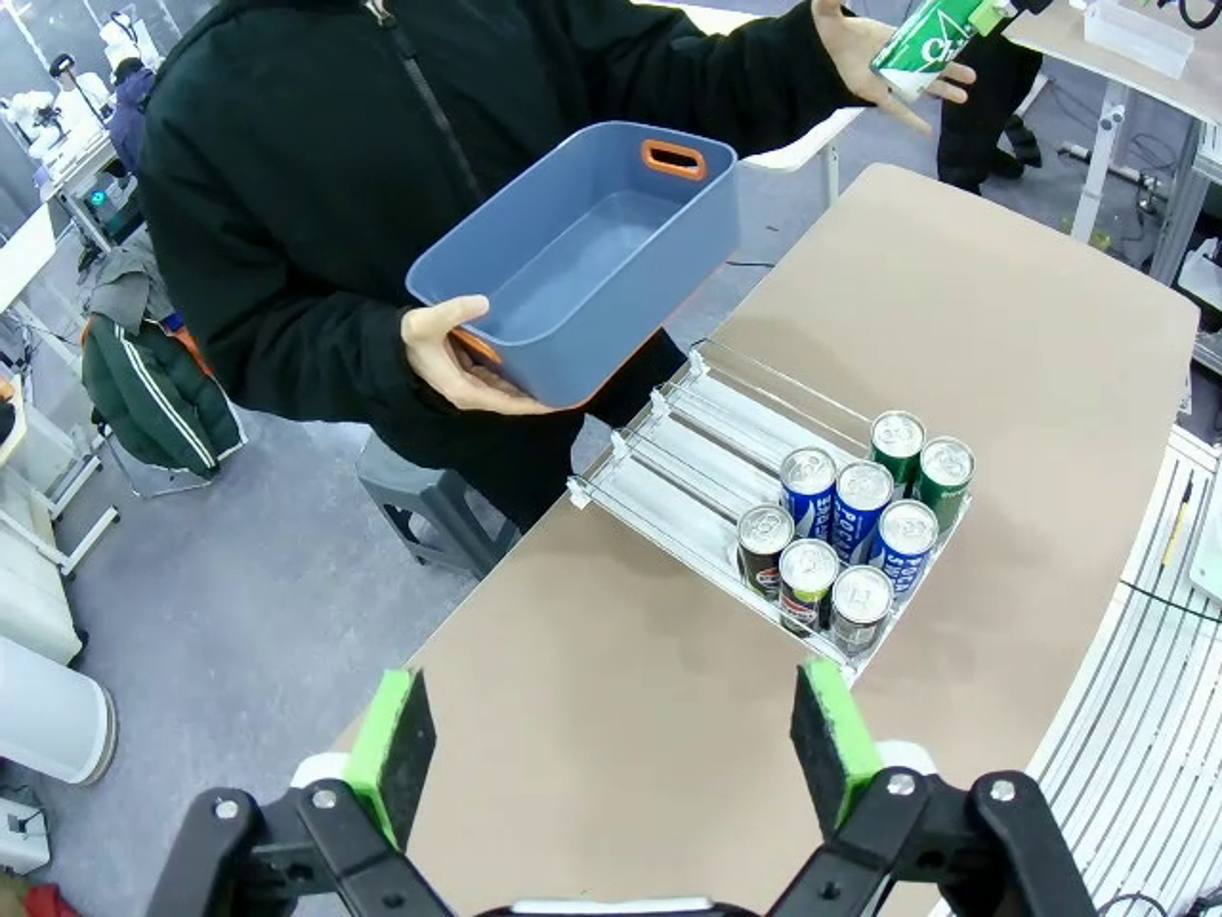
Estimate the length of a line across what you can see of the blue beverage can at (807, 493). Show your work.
True size ~ 4.3 cm
Edge pixels: (785, 493), (833, 493)
Size in pixels = 833 - 785 = 48 px
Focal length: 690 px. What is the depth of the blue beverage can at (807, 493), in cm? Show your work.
Depth = focal length * true size / size in pixels = 690 * 4.3 / 48 = 61.8 cm
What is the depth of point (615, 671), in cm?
68.5
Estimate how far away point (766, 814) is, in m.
0.576
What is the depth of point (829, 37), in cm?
55.7
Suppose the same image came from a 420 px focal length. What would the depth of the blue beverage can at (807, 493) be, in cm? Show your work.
Depth = focal length * true size / size in pixels = 420 * 4.3 / 48 = 37.6 cm
